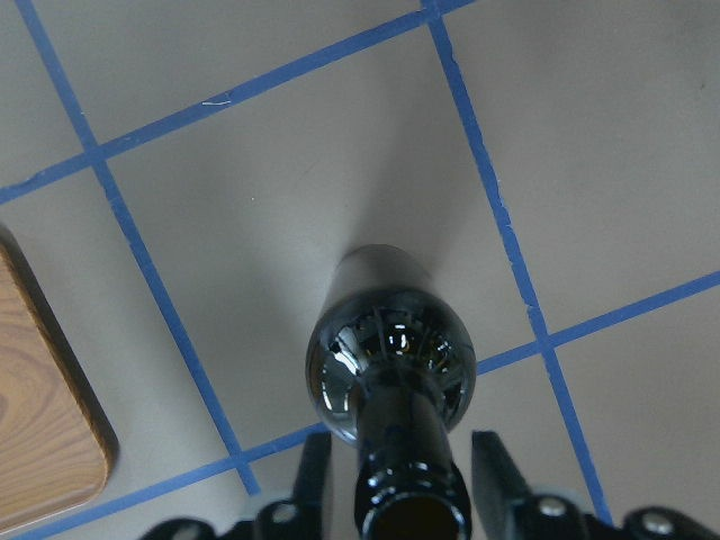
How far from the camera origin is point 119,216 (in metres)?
0.359

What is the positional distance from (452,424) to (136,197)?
269mm

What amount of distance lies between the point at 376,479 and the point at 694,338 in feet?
1.149

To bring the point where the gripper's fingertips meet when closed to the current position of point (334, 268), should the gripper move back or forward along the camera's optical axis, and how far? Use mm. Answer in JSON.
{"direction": "forward", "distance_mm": 207}

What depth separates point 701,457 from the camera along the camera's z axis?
1.305 ft

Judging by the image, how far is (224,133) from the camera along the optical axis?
1.146 feet

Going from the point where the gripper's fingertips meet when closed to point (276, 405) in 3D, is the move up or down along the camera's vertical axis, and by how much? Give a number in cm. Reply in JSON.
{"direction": "down", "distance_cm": 4.2}

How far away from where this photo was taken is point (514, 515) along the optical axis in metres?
0.115

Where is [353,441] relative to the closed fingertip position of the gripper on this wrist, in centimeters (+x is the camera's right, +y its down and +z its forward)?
(-1.5, 0.8, 4.0)

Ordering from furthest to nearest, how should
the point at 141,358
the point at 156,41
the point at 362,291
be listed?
the point at 141,358, the point at 156,41, the point at 362,291

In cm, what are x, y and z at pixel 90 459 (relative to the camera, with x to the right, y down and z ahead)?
(-20.4, 14.2, 39.1)

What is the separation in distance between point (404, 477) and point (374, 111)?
27.4cm

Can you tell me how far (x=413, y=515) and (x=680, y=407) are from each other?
1.175 feet

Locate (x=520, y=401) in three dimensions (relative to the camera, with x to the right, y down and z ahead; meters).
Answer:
(0.117, 0.097, 0.387)

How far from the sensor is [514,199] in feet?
1.180

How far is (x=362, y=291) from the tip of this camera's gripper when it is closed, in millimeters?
74

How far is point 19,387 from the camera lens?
1.246ft

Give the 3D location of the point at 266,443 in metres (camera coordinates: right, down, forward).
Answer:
(-0.072, 0.130, 0.392)

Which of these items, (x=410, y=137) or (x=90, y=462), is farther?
(x=90, y=462)

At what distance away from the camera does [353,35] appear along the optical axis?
13.34 inches

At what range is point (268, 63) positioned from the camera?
0.341 metres

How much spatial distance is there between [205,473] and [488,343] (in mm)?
234

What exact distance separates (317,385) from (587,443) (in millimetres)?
283

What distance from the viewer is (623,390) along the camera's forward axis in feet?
1.269

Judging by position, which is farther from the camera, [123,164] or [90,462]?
[90,462]

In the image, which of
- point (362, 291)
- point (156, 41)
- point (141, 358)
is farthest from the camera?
point (141, 358)
